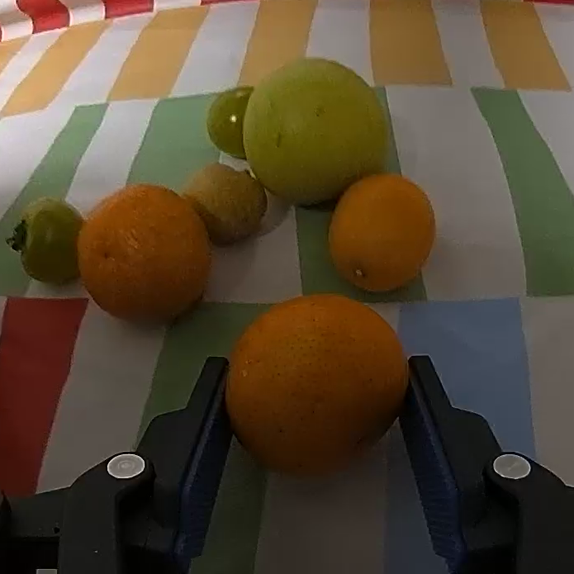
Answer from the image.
When handing tools across in bottom-to-top image order, which of the large green fruit seen at (316,128) or the orange seen at (316,374) passes over last?
The large green fruit.

In a top-to-bottom list of what's in the photo, would the large green fruit seen at (316,128) be placed after the orange seen at (316,374)?
No.

With +z pointing forward from the camera, does the large green fruit seen at (316,128) have the lesser z coordinate compared with the orange seen at (316,374)?
No.

